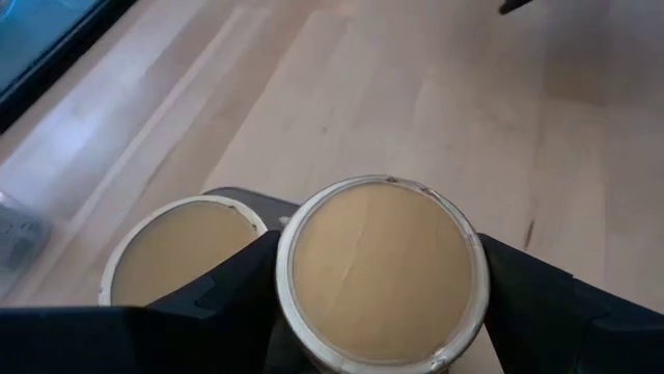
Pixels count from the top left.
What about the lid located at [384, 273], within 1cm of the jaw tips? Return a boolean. false
